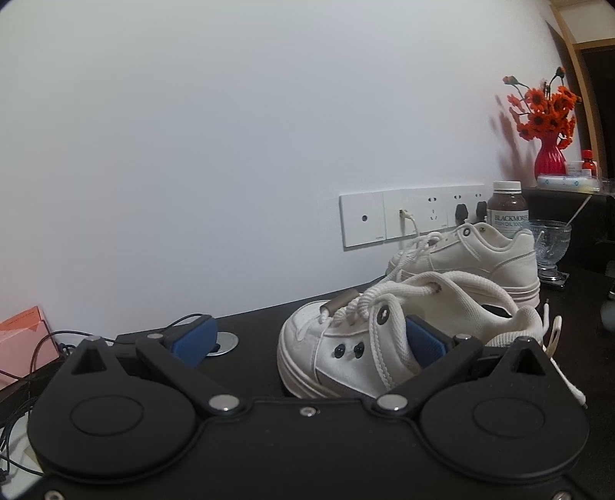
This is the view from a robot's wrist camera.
Does the surface at (120,135) lie farther from the camera than the surface at (193,345)? Answer yes or no.

Yes.

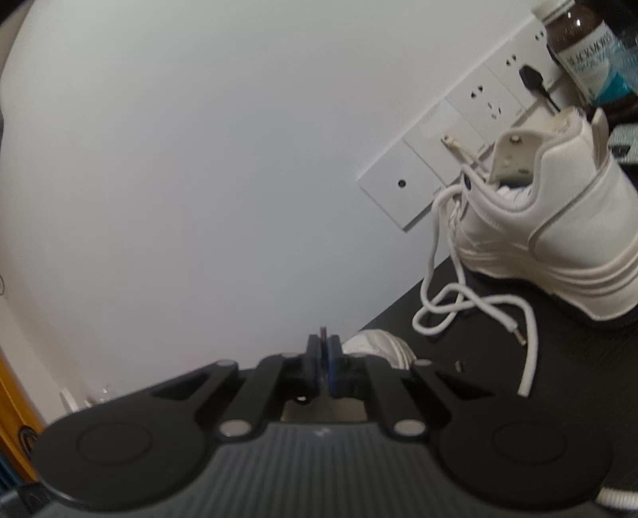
Does the surface at (283,189) lie farther from the camera than the surface at (200,472)? Answer yes or no.

Yes.

